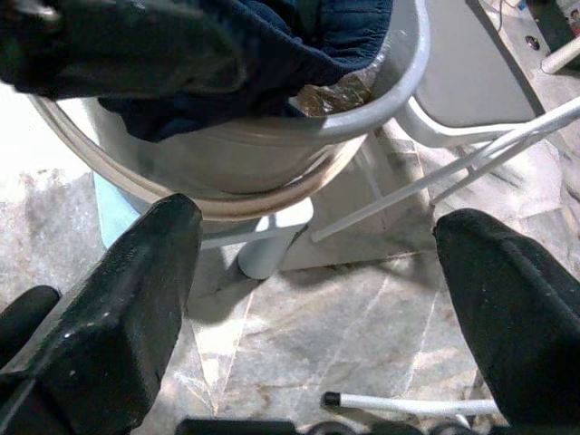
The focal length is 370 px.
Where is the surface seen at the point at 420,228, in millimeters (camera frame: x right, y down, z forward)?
(361, 39, 1018)

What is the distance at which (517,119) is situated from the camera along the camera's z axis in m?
0.658

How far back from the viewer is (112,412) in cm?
6.3

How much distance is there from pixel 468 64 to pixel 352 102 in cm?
44.9

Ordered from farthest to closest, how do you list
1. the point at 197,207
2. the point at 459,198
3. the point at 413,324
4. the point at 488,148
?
1. the point at 459,198
2. the point at 413,324
3. the point at 488,148
4. the point at 197,207

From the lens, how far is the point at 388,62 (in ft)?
1.070

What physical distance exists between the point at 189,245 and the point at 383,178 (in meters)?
0.995

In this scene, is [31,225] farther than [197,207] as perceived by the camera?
Yes

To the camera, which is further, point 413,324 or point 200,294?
point 413,324

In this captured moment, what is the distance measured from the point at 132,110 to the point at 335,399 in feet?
2.356

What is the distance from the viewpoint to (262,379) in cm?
73.7

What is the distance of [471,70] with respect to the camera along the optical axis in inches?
25.86

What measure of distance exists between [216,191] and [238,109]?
14.7 cm

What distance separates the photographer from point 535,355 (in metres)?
0.065

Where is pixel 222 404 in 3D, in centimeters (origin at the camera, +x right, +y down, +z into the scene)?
(-12.6, 35.8, 69.6)

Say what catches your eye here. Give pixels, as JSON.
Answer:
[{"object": "round pale plastic basin", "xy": [271, 149]}]

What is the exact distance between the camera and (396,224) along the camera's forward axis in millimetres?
995

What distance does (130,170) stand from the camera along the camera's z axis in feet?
0.977
